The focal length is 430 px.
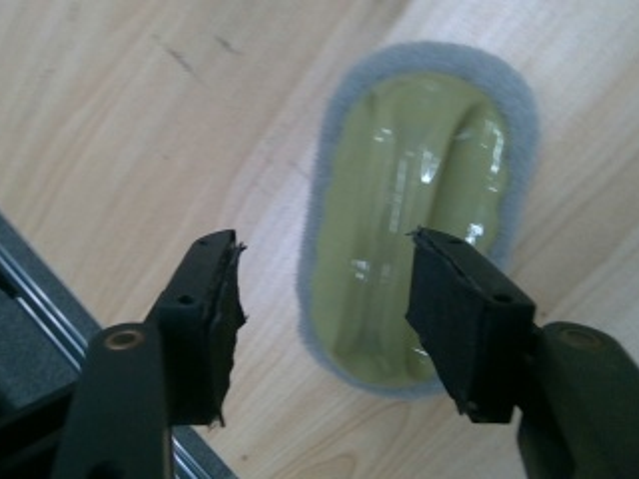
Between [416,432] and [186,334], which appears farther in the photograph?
[416,432]

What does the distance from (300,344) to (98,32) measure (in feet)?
0.648

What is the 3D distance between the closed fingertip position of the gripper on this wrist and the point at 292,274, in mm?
94

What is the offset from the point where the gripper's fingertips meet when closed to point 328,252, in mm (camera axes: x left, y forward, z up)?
(-3, 53, 1)

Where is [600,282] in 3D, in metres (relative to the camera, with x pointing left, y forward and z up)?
(-0.105, 0.171, -0.016)

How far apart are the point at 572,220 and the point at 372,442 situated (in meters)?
0.127

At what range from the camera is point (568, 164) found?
17.0 cm

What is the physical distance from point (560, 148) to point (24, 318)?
4.074 feet

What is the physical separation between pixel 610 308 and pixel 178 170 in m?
0.197

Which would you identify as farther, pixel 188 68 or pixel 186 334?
pixel 188 68

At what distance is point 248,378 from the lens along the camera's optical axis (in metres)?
0.219

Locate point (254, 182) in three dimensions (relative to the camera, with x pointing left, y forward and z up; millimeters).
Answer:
(32, 207, 27)

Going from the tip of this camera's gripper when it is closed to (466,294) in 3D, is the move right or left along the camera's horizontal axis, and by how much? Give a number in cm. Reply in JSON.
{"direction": "right", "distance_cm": 2.6}

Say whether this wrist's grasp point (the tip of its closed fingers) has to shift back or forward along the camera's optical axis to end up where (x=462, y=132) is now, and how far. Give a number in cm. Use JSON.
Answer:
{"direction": "forward", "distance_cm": 3.8}

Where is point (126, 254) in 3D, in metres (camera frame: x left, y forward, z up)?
(0.108, 0.233, -0.008)

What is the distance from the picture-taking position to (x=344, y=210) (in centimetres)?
16.1

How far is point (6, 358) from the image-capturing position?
3.541ft

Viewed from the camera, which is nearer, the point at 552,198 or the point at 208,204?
the point at 552,198

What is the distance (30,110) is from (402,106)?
22.4 cm

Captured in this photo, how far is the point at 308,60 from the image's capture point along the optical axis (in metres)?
0.193

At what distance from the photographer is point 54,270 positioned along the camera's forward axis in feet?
0.817

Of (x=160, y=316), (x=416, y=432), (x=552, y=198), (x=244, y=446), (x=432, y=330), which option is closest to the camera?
(x=160, y=316)

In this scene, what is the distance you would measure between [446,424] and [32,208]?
0.846ft

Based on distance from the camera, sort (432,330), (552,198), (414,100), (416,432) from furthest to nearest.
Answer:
(416,432) → (552,198) → (414,100) → (432,330)

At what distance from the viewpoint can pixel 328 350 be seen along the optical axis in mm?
164

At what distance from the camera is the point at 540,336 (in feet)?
0.240

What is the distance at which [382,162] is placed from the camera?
0.151 m
